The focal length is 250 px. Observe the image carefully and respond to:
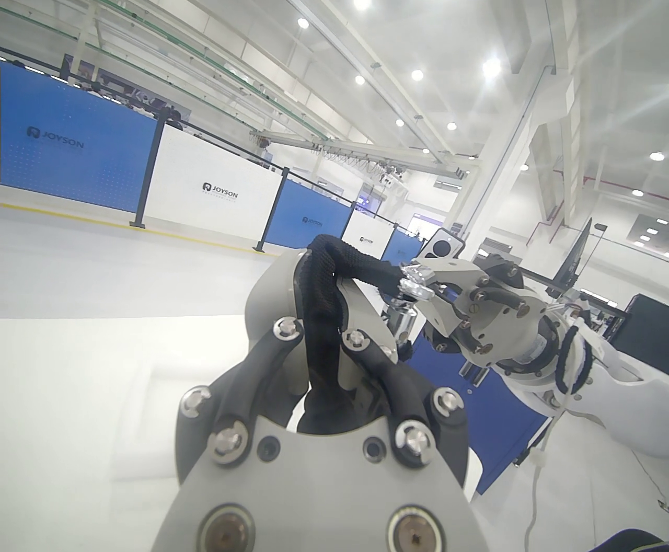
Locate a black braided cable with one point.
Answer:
(360, 266)

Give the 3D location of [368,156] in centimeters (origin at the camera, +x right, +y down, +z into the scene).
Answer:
(109.1, -299.6, 621.6)

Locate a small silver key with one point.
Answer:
(416, 285)

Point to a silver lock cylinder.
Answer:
[402,321]

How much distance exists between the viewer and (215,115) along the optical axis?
18.080 ft

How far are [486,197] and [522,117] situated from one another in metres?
1.480

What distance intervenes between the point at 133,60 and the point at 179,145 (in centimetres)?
406.2

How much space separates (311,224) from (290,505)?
3.870 metres

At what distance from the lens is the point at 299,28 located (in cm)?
419.9

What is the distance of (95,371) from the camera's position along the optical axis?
34.4 centimetres

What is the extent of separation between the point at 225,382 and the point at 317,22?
517.7 cm

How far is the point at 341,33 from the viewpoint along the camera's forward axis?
370.5cm

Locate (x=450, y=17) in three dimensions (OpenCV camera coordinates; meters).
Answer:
(1.809, -3.710, 3.264)

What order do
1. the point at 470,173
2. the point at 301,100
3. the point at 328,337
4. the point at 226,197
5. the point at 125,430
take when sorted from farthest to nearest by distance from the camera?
the point at 301,100 > the point at 470,173 > the point at 226,197 > the point at 125,430 > the point at 328,337

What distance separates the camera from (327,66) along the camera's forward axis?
4.851 meters

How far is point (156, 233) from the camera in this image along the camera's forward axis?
2616 millimetres

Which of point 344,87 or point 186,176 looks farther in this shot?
point 344,87

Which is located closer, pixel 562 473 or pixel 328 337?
pixel 328 337

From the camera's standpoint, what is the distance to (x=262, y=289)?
4.42 inches

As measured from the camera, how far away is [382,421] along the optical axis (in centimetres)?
6.9
